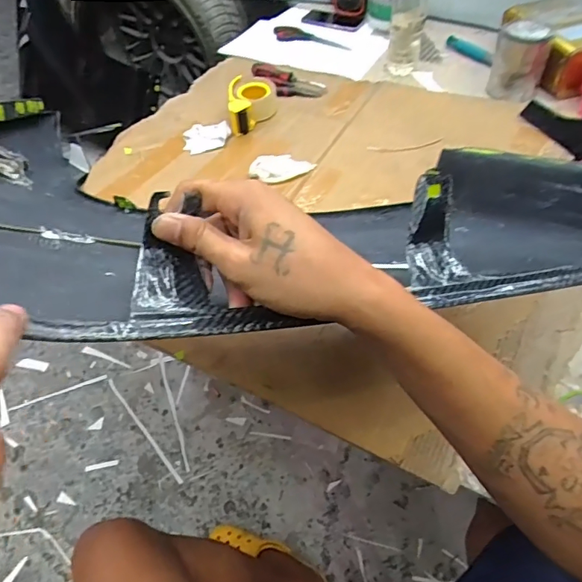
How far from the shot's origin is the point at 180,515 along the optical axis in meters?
1.052

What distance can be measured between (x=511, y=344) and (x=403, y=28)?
0.782 metres

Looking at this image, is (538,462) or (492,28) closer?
(538,462)

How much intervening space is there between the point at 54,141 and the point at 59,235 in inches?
37.19

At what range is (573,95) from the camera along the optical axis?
1.056m

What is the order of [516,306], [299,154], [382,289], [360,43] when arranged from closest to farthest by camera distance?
[382,289] < [516,306] < [299,154] < [360,43]

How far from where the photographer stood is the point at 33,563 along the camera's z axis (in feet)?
3.295

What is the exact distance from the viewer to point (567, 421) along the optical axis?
275mm

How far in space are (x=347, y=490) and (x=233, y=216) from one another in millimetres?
941

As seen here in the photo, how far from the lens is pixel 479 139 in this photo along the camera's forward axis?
93.7 centimetres

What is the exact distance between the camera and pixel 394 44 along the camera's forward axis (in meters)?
1.115

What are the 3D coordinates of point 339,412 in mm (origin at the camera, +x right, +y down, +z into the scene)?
(60, 152, 603)

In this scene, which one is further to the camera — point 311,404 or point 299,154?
point 299,154

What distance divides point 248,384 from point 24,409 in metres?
0.869

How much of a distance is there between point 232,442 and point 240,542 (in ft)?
0.807

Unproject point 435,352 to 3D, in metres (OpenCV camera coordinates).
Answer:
(0.079, 0.034, 0.262)

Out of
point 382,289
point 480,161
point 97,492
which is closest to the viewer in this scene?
point 382,289

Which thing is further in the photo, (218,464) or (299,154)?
(218,464)

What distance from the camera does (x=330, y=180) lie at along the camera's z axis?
2.956 ft

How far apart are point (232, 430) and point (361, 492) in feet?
1.101

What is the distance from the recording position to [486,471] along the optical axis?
0.937ft

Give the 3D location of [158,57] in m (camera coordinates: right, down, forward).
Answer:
(-0.517, -0.910, 1.878)

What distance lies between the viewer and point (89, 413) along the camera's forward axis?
1.219 metres
